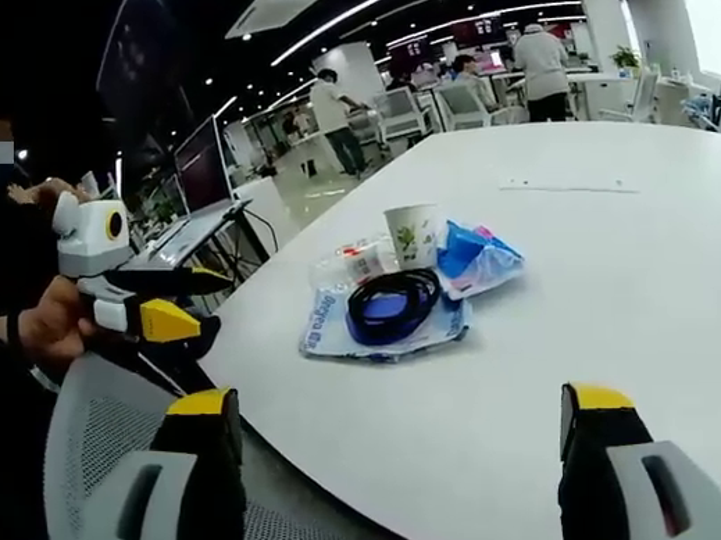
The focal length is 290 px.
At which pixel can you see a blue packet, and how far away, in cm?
[475,258], 29.1 cm

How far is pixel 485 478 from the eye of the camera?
0.16 m

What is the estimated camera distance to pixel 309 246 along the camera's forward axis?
634 millimetres

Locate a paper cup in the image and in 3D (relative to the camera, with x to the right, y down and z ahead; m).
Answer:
[413,233], at (0.065, -0.045, 0.357)

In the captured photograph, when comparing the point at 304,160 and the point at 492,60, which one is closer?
the point at 492,60

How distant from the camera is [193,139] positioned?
2.209ft

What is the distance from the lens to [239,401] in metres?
0.33

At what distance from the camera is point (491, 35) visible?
2.08 meters

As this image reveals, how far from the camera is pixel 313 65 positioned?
188.94 inches

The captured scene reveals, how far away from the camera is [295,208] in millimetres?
3781

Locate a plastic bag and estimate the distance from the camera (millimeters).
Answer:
(329, 335), 364 millimeters

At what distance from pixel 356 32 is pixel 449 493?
6.34m

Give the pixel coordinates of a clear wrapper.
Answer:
[343, 265]

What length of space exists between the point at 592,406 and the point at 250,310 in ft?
1.73

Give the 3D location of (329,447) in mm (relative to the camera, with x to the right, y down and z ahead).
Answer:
(-33, 166, 240)

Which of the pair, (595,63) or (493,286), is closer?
(493,286)

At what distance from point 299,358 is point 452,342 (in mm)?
191

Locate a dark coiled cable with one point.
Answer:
(392, 307)

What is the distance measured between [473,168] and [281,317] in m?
0.55

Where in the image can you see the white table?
[670, 300]

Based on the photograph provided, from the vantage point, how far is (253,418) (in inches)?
11.91

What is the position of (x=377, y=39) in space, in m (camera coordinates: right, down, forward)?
(0.173, -4.572, 4.532)

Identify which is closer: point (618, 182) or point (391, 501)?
point (391, 501)
